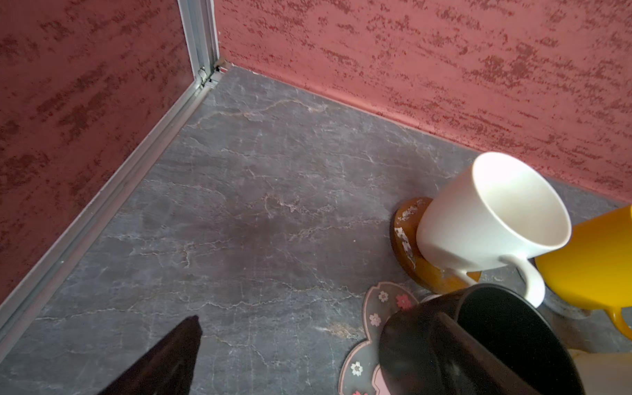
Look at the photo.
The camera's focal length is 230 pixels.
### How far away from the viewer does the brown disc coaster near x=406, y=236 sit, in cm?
Approx. 26.5 centimetres

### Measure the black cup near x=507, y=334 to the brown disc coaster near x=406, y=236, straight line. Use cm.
Approx. 11.4 centimetres

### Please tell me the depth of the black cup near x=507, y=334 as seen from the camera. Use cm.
Approx. 17.1 centimetres

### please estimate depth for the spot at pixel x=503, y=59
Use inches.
Approx. 12.2 inches

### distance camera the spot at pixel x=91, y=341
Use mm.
Approx. 174 millimetres

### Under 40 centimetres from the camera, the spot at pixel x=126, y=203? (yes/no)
Yes

